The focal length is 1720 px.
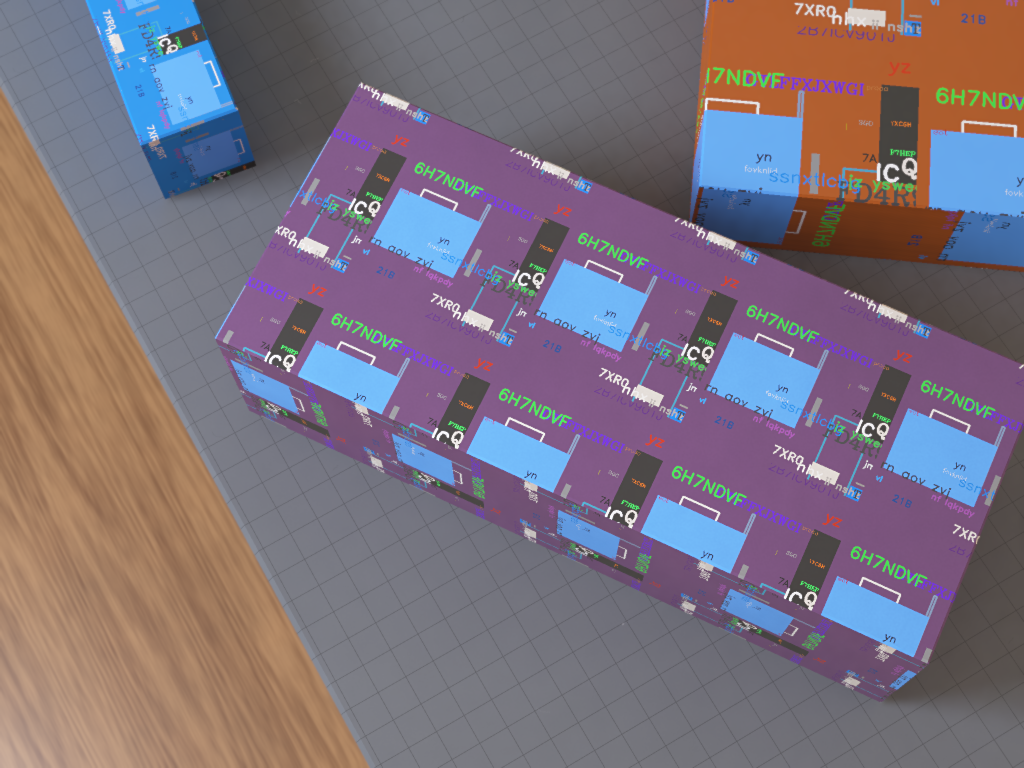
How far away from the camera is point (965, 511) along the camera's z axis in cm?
54.9

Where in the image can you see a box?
[629,391]

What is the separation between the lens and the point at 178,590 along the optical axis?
4.378ft

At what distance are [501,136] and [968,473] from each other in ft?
0.77

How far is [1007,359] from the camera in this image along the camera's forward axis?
566mm

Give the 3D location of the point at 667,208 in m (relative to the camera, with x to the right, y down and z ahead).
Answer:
(0.061, -0.068, 0.670)

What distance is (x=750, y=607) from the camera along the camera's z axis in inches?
22.41

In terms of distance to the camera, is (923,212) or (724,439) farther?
(923,212)

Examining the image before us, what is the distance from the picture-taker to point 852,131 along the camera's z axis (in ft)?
2.05

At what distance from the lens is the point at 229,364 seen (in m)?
0.59

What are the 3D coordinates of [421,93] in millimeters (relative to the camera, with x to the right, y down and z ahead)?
(-36, -116, 687)

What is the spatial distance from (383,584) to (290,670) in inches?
28.27

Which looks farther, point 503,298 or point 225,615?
point 225,615

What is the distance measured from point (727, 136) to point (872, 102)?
0.182 feet

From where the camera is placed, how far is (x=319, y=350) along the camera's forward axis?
0.57 m

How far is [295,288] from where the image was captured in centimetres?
57.6

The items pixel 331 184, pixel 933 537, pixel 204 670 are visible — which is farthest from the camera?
pixel 204 670
